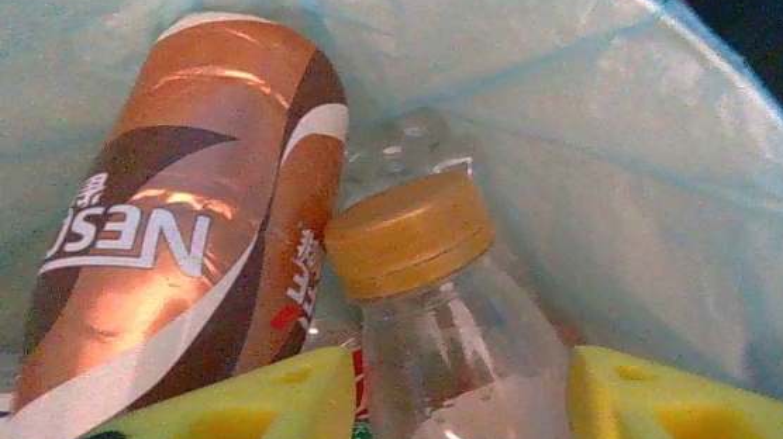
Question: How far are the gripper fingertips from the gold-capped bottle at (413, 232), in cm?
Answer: approximately 3.4 cm

